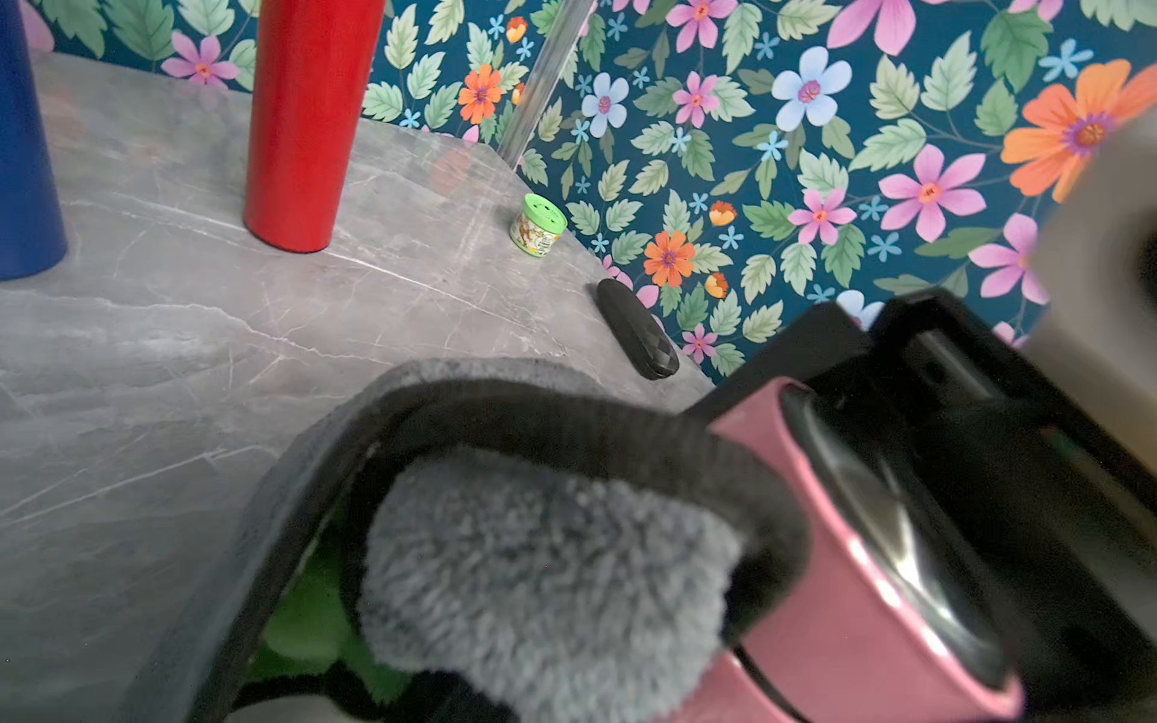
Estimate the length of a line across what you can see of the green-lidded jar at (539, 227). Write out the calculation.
Real size: about 5.8 cm
Edge pixels: (519, 214), (557, 239)
Apparent size = sqrt((557 - 519)^2 + (239 - 214)^2) = 45 px
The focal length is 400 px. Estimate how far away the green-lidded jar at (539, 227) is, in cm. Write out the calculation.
Distance from the camera = focal length * real size / apparent size = 400 * 5.8 / 45 = 51.6 cm
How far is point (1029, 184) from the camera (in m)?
0.445
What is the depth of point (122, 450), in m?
0.198
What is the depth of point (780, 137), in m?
0.565
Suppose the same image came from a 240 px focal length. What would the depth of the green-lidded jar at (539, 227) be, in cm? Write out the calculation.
Distance from the camera = focal length * real size / apparent size = 240 * 5.8 / 45 = 30.9 cm
